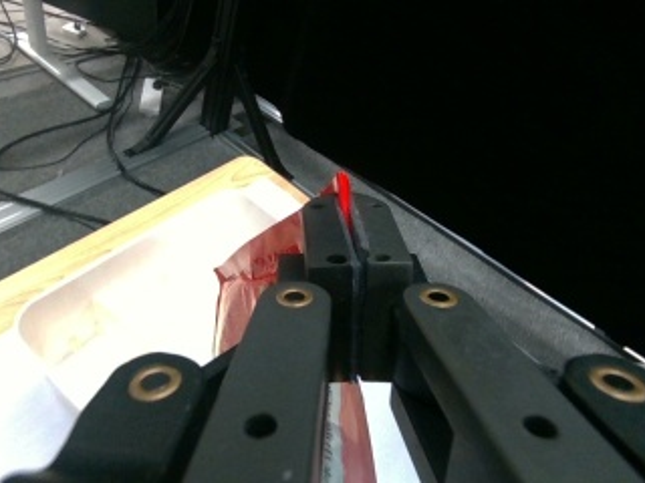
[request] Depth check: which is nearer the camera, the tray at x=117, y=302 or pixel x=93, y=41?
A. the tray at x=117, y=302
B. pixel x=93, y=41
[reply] A. the tray at x=117, y=302
